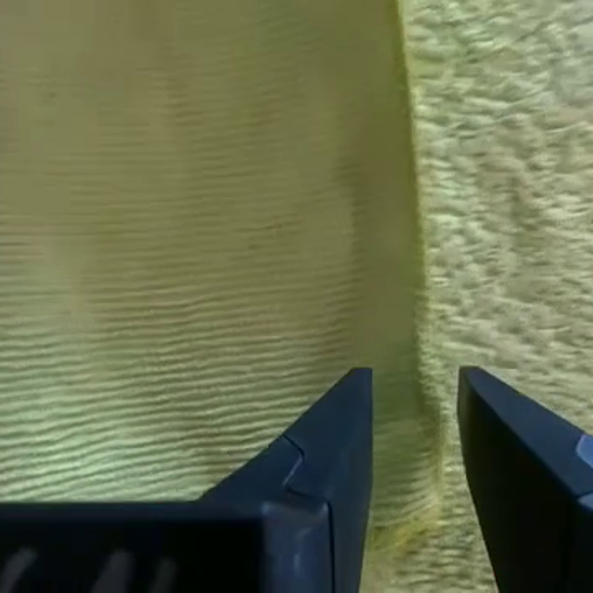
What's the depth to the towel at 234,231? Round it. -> Estimated at 12 centimetres.
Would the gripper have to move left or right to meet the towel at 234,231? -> For the towel at 234,231, it's left.
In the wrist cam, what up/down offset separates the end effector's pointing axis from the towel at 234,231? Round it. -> Approximately 3 centimetres up.
